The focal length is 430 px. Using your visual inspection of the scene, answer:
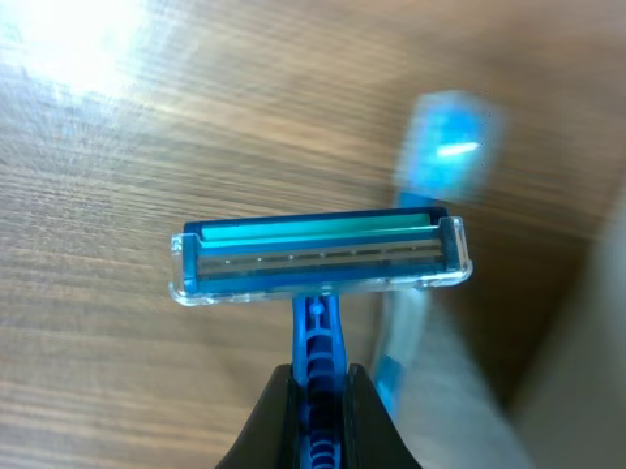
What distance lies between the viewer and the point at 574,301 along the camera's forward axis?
17.5 cm

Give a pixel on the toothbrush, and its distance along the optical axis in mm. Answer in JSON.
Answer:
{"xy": [442, 141], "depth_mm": 146}

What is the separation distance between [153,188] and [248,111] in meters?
0.042

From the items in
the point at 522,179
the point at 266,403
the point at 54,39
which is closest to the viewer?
the point at 266,403

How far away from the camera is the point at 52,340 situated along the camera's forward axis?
166 mm

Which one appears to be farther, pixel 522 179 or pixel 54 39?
pixel 522 179

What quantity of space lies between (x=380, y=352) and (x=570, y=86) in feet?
0.403

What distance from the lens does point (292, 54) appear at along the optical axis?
0.437 ft

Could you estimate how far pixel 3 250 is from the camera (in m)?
0.151

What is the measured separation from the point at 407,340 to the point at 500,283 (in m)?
0.045

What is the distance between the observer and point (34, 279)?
0.511 feet

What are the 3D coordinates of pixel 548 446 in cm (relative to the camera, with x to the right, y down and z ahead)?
(10.8, 9.7, 18.9)

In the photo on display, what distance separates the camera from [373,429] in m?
0.064

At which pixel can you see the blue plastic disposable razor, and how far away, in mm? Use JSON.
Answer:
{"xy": [321, 254], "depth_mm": 76}

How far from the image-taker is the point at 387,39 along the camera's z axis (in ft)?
0.437

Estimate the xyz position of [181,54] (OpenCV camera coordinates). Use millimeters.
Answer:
(-40, -56, 131)

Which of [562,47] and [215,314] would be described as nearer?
[562,47]

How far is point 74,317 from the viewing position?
0.162 metres

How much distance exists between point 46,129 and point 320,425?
125 mm
